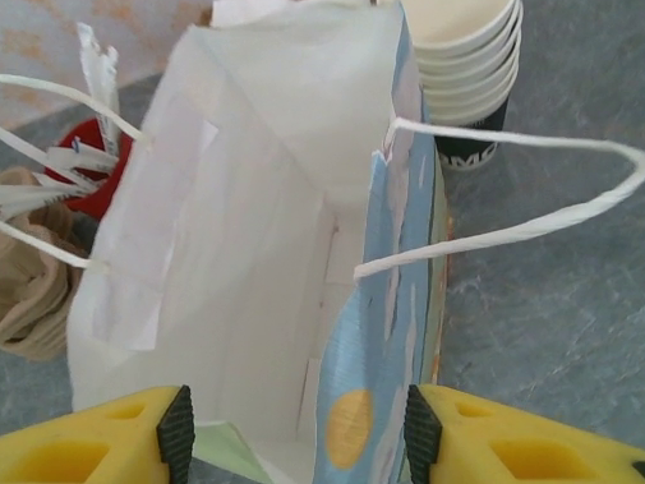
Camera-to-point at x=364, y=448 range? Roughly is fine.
8 inches
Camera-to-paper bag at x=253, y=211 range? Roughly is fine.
13 inches
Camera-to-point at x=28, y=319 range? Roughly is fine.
17 inches
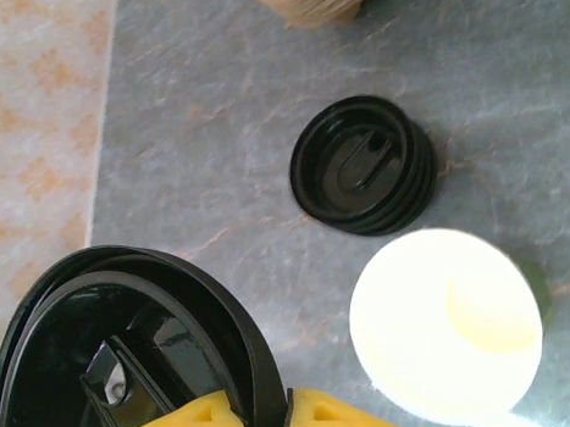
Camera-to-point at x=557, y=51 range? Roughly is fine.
12 inches
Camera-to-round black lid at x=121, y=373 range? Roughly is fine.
5 inches
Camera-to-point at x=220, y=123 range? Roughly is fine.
18 inches
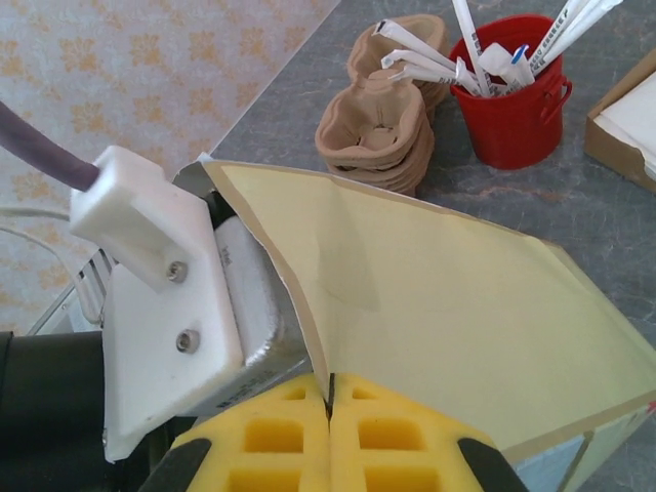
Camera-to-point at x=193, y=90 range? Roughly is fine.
28 inches
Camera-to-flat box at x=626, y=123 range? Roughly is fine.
14 inches
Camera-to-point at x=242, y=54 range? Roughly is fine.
29 inches
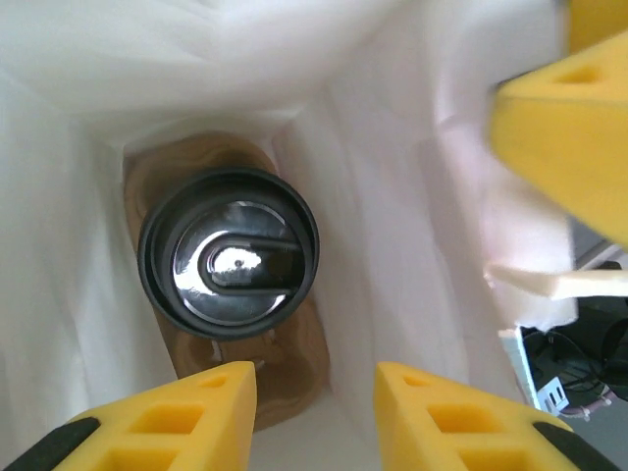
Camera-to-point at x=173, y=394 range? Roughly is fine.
3 inches
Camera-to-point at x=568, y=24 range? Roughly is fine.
3 inches
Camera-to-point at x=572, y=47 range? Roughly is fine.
3 inches
